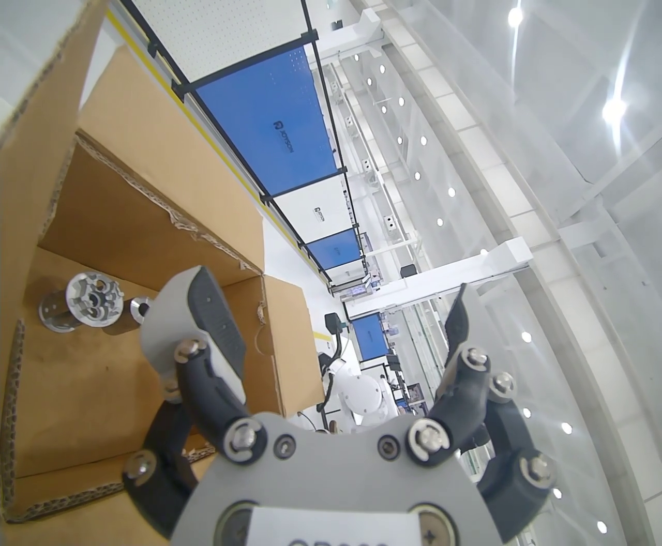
- Give the 3D distance separating the spot at [421, 58] and the ceiling seen at [542, 129].
A: 6.8 m B: 4.8 m C: 9.7 m
- B
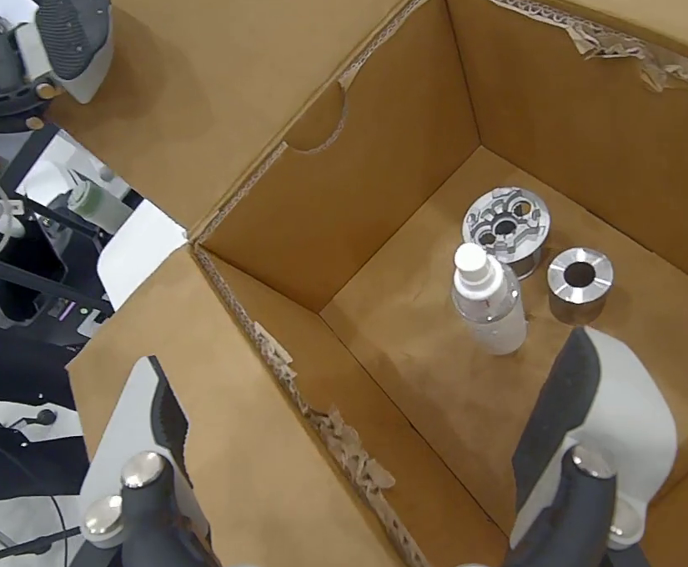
- Give the 3D distance separating the round machined disc seen at [508, 221] and the small white-capped bottle seen at [489, 300]. Roughly is fine.
- 0.1 m
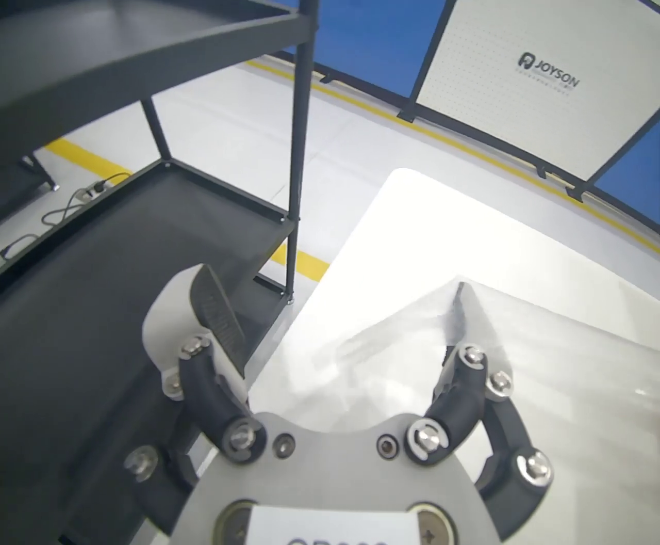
- Give the 3D distance separating the black rack seen at [102, 233] and the spot at [301, 33].
A: 0.7 m B: 0.4 m C: 1.1 m D: 0.5 m
- D
